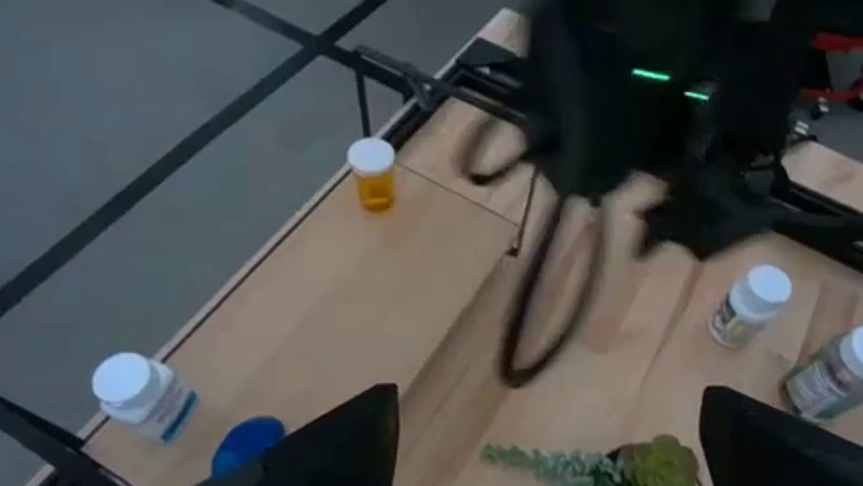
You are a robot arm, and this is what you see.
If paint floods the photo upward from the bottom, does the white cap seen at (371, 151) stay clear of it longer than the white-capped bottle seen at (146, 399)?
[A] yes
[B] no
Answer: A
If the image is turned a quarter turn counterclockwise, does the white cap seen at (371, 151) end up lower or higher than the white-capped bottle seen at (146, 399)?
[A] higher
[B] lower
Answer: A
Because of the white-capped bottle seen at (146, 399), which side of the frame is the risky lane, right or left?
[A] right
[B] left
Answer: B
